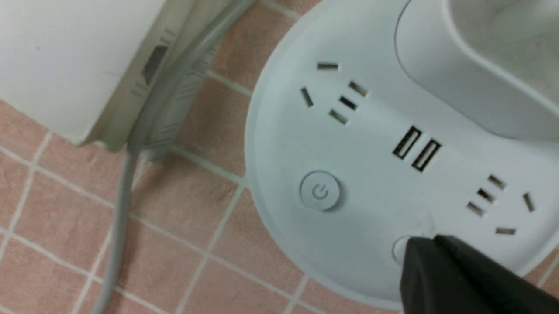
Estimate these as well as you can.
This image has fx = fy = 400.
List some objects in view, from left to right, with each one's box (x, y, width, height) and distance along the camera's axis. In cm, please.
1. gray cable: [90, 0, 165, 314]; 17.0 cm
2. white round device: [246, 0, 313, 309]; 15.3 cm

